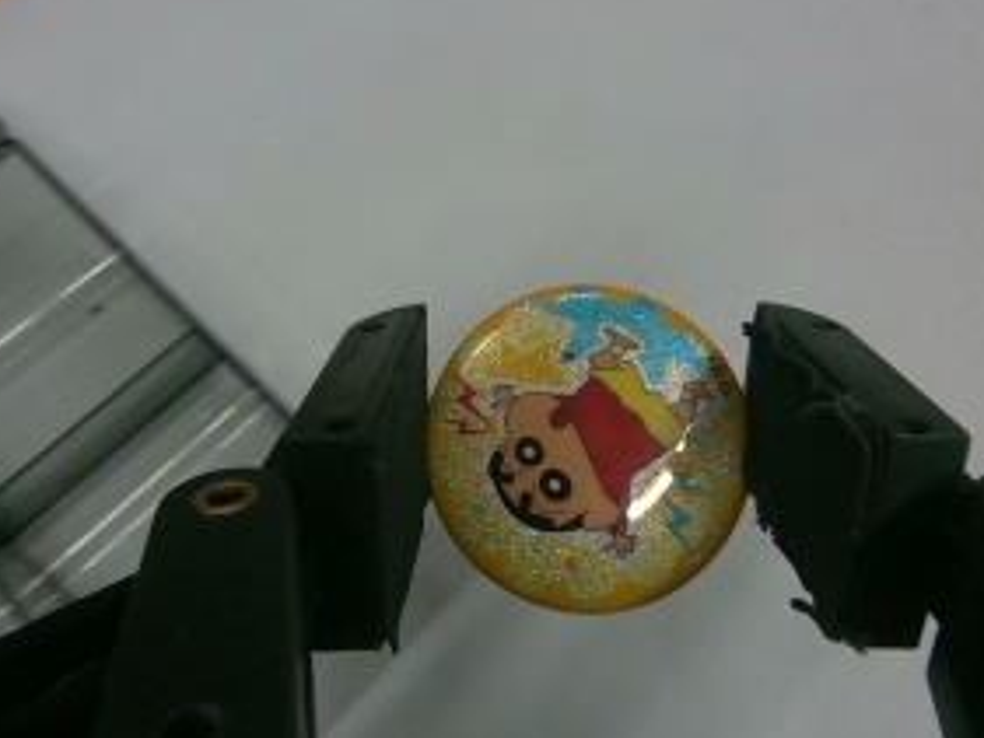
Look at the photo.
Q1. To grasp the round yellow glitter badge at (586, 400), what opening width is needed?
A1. A gripper closing on the round yellow glitter badge at (586, 400) needs an opening of about 37 mm.

